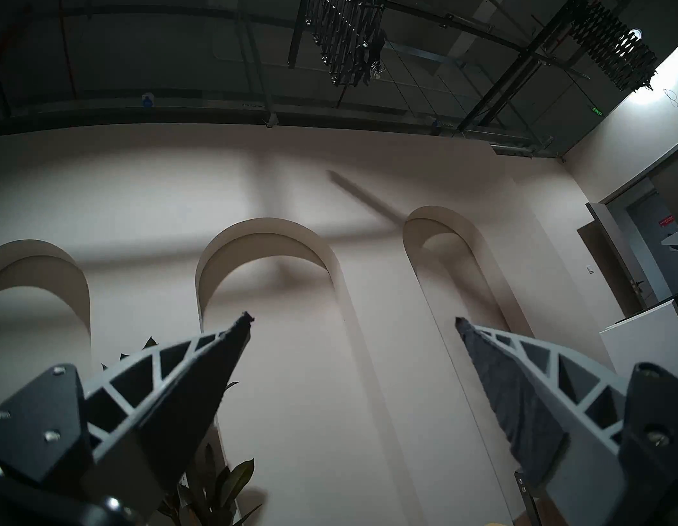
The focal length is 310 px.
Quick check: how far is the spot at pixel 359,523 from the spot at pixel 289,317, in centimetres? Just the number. 113.4
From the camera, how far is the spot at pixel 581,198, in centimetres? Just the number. 370.8
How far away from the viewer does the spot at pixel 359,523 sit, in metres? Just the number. 1.452
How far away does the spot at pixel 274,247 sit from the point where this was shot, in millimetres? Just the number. 2005
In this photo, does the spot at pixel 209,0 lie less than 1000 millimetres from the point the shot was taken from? no
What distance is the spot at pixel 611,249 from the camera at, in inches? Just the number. 131.9
